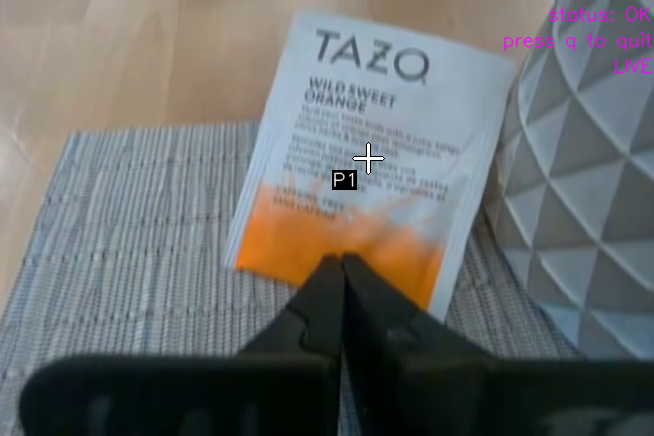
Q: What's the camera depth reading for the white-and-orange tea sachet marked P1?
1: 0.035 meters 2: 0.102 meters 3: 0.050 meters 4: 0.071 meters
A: 2
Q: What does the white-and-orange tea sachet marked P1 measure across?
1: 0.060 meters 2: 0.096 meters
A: 1
